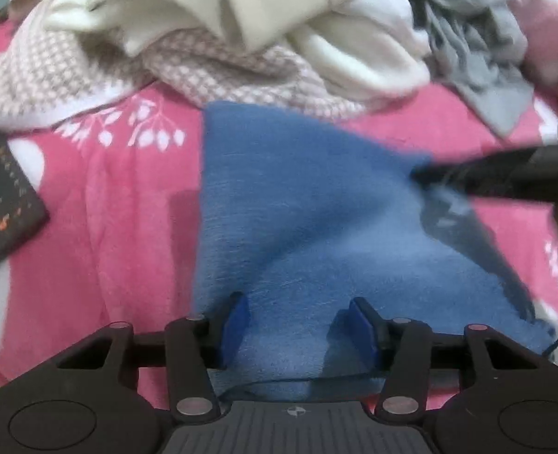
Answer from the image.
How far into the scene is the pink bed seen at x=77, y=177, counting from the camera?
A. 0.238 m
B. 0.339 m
A
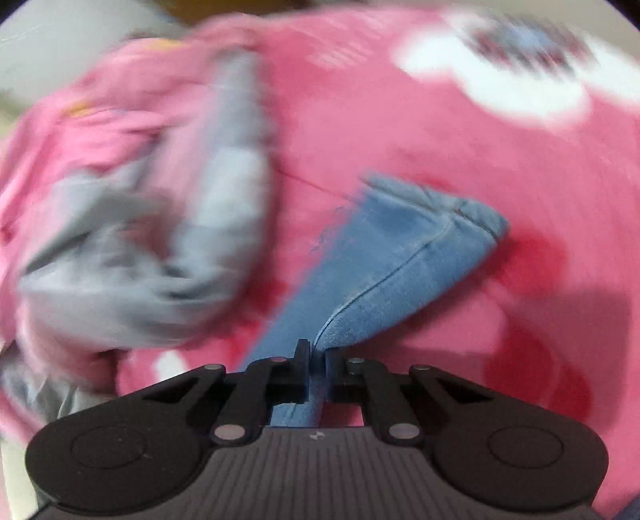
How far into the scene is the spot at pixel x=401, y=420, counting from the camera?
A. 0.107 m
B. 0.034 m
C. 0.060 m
C
